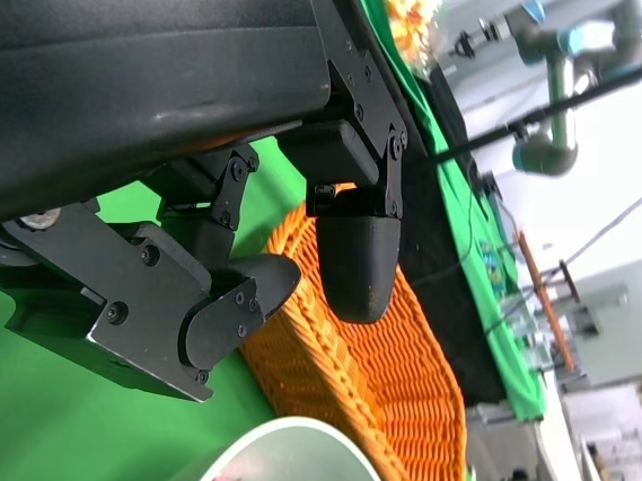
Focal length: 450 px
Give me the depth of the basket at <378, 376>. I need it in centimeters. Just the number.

46.0

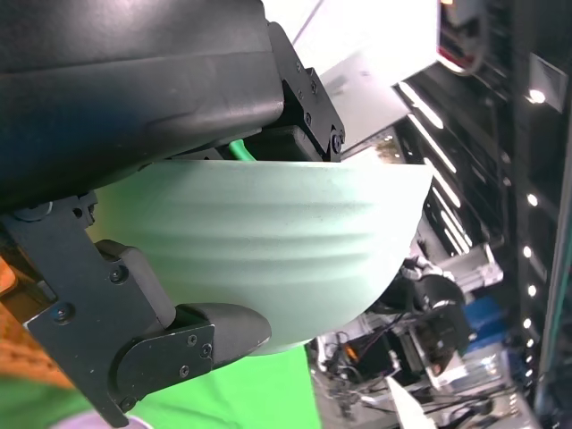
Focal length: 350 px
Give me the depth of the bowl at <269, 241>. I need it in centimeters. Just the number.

9.6

